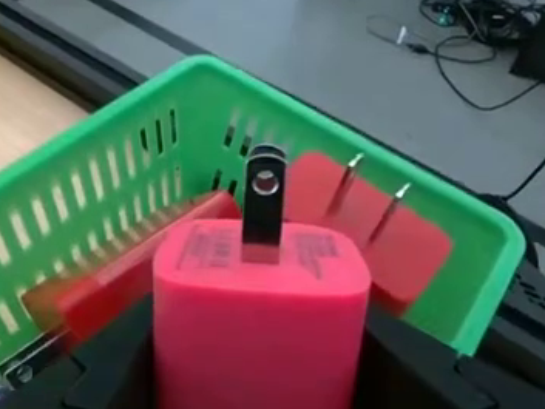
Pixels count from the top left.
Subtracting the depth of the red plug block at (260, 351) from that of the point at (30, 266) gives 2.2 inches.
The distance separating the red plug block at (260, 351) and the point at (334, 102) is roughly 65.4 inches.
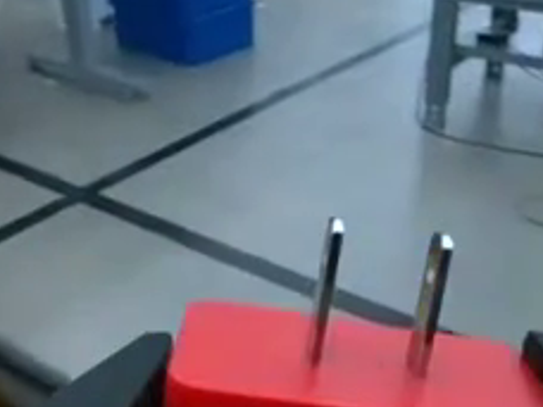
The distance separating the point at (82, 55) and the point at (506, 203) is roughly 69.8 inches.
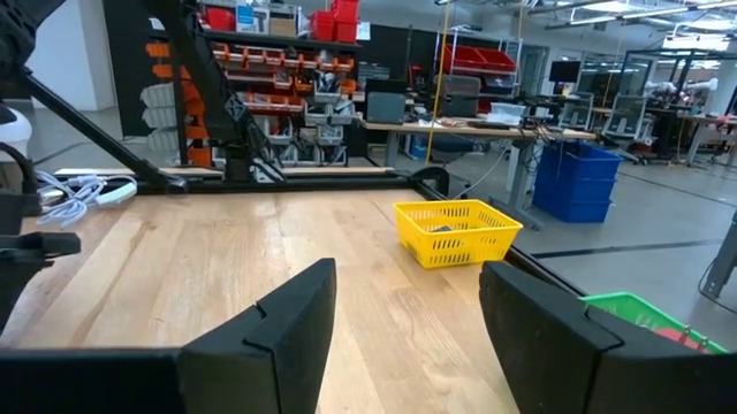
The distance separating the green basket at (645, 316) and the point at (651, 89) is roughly 236.7 inches.
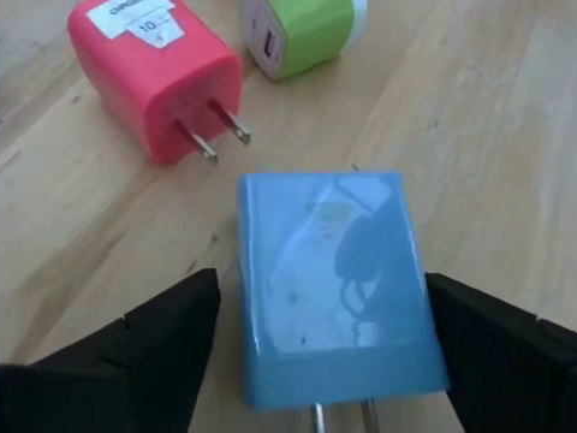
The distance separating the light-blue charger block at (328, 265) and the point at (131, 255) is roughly 2.2 inches.
